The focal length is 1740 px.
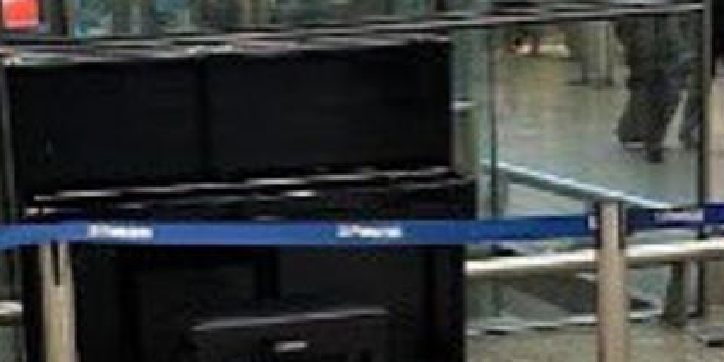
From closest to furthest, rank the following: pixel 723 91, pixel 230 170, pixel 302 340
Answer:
pixel 302 340 → pixel 230 170 → pixel 723 91

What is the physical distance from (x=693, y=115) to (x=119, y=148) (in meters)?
2.66

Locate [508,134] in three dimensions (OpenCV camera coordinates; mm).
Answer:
(705, -222, 8371)

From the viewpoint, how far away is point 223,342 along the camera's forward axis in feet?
17.5

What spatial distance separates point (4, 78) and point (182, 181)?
0.73 metres

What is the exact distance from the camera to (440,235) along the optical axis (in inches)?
168

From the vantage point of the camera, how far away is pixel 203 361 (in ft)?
17.5

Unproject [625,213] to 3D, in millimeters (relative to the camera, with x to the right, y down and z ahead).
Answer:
(606, 75, 3998)

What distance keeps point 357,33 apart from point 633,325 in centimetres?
185

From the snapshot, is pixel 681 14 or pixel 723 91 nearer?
pixel 681 14

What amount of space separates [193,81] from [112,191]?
49cm

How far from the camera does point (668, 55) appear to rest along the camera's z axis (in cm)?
770

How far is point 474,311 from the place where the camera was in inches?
299

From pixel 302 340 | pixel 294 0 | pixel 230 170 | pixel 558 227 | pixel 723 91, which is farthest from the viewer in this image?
pixel 723 91

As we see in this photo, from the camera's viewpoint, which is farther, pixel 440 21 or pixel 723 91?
pixel 723 91

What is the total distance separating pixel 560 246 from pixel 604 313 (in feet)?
11.7

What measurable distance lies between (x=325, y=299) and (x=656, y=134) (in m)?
2.79

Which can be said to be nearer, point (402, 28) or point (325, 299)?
point (325, 299)

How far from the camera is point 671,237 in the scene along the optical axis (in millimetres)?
7325

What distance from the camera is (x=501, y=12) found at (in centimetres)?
741

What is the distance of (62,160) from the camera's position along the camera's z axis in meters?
6.24

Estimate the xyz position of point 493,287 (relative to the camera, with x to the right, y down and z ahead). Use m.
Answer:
(0.56, 0.46, 7.46)

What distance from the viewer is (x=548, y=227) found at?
4203 millimetres
